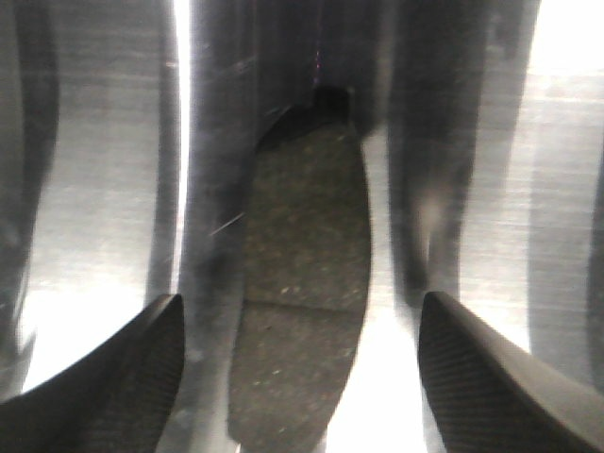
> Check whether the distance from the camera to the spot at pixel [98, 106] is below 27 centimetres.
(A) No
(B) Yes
B
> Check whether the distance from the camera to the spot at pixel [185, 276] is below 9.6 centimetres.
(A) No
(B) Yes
A
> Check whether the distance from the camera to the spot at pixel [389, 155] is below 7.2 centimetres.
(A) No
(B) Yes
A
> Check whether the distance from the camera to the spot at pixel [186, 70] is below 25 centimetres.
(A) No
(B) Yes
B
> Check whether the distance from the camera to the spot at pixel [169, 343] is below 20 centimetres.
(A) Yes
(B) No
A
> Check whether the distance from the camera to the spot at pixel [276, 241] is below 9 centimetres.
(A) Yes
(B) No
B
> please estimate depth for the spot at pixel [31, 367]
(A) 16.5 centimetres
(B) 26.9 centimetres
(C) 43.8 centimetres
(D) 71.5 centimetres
A
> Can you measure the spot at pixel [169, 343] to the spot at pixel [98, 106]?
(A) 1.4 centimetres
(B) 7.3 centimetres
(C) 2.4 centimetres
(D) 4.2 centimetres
B
